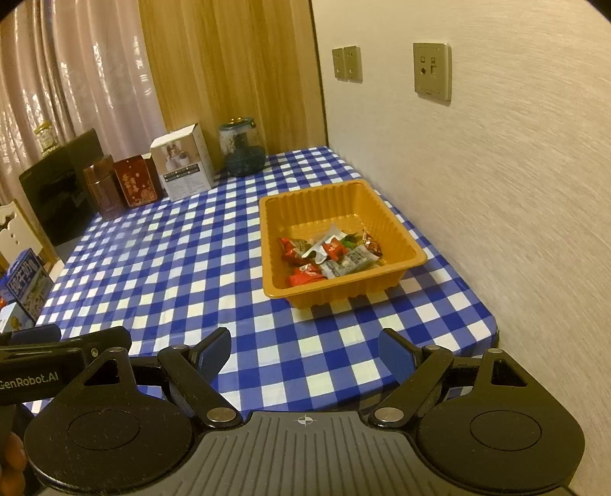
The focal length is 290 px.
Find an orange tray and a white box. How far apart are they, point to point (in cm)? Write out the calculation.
Orange tray: at (304, 214), depth ≈ 56.6 cm
White box: at (181, 157), depth ≈ 70.5 cm
Difference in the image plane ≈ 39.5 cm
Depth difference = 70.5 - 56.6 = 13.9 cm
Straight-line distance = sqrt(difference in the image plane^2 + depth difference^2) = sqrt(39.5^2 + 13.9^2) = 41.9 cm
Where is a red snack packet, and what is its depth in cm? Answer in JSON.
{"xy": [336, 250], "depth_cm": 43.9}
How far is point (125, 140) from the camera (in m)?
1.417
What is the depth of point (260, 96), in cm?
77.8
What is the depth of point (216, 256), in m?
0.539
